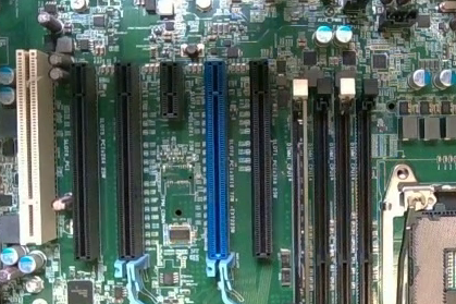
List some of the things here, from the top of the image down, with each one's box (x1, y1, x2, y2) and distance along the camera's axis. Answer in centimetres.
- white expansion slot: [16, 50, 57, 244], 18.7 cm
- black expansion slot: [249, 60, 272, 259], 19.6 cm
- blue expansion slot: [205, 60, 230, 277], 19.5 cm
- black expansion slot: [160, 62, 185, 121], 19.4 cm
- black expansion slot: [70, 63, 100, 260], 19.5 cm
- black expansion slot: [114, 63, 144, 259], 19.7 cm
- white plastic connector: [338, 77, 356, 100], 18.7 cm
- white plastic connector: [292, 78, 309, 99], 18.6 cm
- black memory slot: [291, 102, 310, 303], 20.4 cm

